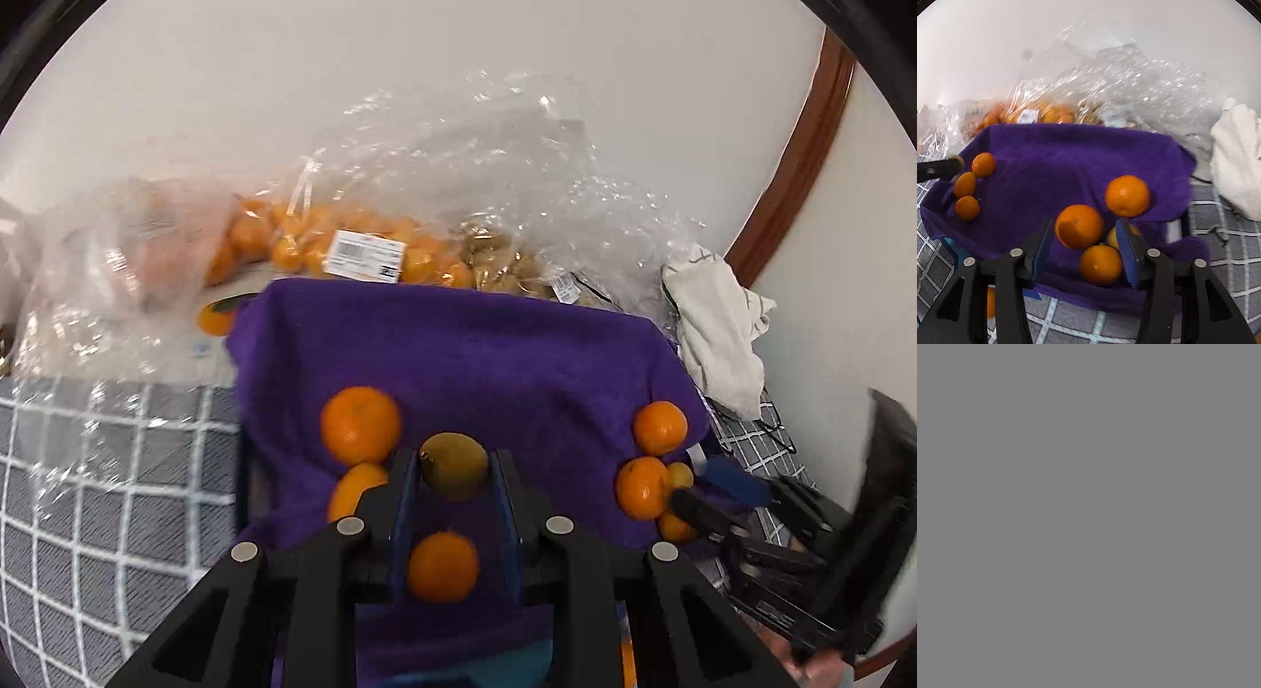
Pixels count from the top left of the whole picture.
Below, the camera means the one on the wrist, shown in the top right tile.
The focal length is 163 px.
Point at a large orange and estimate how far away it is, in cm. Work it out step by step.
Location: (1079, 226)
Edge pixels: (1057, 238), (1100, 215)
Size in the image = √((1100 − 1057)² + (238 − 215)²) = 49 px
True size ≈ 4.2 cm
Distance from the camera = focal length × true size ÷ size in the image = 163 × 4.2 ÷ 49 = 14.0 cm
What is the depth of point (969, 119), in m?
0.29
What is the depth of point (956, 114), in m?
0.28
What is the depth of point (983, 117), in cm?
31.0
